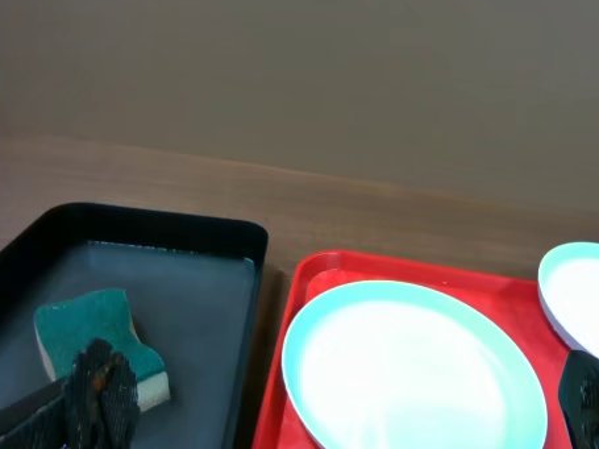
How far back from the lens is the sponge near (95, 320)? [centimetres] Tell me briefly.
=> About 29.1 centimeters from the camera.
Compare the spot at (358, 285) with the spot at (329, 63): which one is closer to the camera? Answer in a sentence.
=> The spot at (358, 285) is closest.
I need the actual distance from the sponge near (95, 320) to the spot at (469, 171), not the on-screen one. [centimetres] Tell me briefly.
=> Around 50.5 centimeters.
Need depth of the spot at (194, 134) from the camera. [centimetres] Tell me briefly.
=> 59.2 centimeters or so.
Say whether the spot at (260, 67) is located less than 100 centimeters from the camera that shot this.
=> yes
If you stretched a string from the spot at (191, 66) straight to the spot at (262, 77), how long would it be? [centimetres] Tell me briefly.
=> 8.8 centimeters or so.
